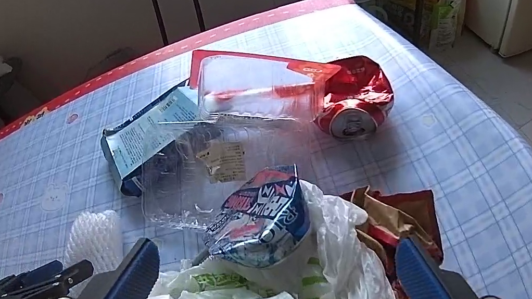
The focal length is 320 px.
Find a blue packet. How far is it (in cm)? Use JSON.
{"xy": [260, 223], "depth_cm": 21.3}
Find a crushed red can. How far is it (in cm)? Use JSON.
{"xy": [347, 101], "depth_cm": 31.9}
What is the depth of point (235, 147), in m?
0.319
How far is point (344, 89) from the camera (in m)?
0.360
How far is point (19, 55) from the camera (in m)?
1.042
